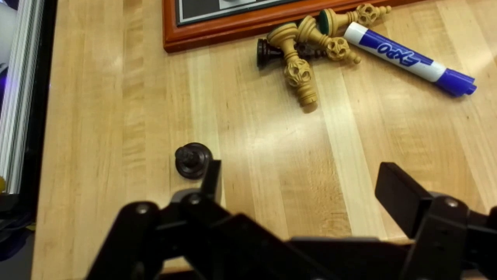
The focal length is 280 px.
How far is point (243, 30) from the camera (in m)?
0.300
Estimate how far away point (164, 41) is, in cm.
31.4
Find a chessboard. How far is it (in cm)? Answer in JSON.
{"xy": [218, 31], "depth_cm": 30.3}
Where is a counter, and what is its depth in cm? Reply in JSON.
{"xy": [97, 135], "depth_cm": 31.2}
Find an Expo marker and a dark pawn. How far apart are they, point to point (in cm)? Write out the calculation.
Expo marker: pixel (400, 55), depth: about 25.9 cm
Dark pawn: pixel (192, 160), depth: about 26.2 cm
Difference across the image: about 21.2 cm
Depth difference = 26.2 - 25.9 = 0.3 cm
Total distance = sqrt(difference across the image^2 + depth difference^2) = sqrt(21.2^2 + 0.3^2) = 21.2 cm
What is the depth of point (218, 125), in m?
0.290
